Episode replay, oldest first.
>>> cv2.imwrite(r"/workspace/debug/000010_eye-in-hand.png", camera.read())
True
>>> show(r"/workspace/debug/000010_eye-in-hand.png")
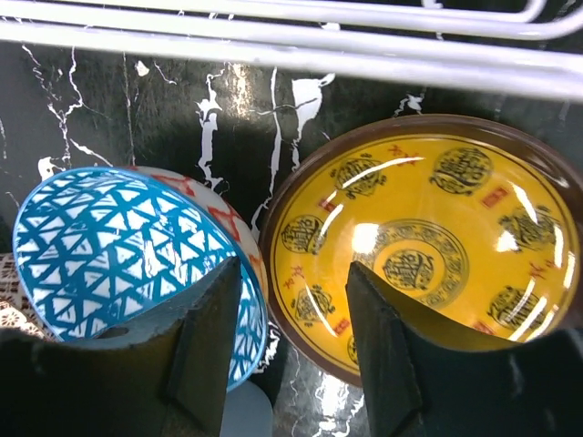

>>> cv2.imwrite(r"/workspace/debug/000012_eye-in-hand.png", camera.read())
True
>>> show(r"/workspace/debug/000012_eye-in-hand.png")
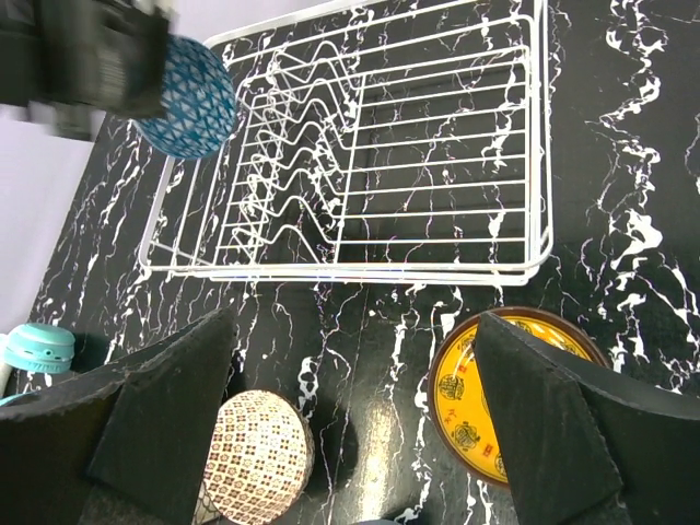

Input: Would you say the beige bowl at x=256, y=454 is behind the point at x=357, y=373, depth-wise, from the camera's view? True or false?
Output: false
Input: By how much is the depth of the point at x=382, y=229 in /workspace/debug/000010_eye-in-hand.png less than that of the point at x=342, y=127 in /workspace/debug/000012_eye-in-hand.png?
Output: 38.3 centimetres
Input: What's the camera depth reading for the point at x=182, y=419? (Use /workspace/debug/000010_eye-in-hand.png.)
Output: 7.4 centimetres
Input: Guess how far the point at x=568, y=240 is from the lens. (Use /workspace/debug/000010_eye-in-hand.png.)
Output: 15.0 centimetres
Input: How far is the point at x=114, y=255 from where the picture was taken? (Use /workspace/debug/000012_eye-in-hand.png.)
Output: 65.6 centimetres
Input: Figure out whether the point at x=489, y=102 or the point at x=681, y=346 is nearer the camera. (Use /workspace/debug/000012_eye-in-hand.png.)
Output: the point at x=681, y=346
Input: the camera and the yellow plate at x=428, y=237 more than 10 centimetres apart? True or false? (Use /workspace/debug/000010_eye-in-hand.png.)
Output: true
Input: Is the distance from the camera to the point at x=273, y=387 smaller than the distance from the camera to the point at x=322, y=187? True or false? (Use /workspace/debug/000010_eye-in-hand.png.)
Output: false
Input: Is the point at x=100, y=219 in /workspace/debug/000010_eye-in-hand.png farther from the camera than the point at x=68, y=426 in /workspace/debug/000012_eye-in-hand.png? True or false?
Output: true
